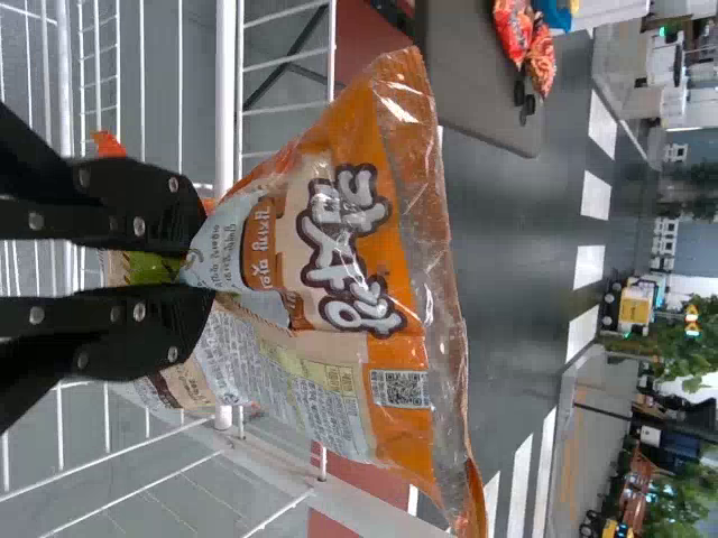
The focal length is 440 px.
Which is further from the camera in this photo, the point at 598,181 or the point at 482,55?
the point at 598,181

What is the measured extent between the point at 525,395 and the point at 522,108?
341.8 centimetres

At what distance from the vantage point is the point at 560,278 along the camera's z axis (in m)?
4.465

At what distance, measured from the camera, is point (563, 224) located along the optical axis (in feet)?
14.277

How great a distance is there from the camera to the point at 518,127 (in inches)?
48.46

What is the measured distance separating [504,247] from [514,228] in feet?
0.682

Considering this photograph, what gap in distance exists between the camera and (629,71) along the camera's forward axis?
5.012 meters

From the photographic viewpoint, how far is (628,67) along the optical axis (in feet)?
16.397

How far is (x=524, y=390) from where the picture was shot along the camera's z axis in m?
4.011

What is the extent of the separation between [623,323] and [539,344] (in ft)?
9.112

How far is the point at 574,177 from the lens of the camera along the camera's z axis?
14.734 ft

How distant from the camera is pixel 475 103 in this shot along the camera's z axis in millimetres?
1018

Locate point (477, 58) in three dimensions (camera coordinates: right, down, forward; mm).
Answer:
(256, -471, 993)

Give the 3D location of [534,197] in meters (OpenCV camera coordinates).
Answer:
(1.431, -0.578, 3.701)

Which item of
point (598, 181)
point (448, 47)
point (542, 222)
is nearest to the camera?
point (448, 47)

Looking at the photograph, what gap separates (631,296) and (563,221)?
253.6cm
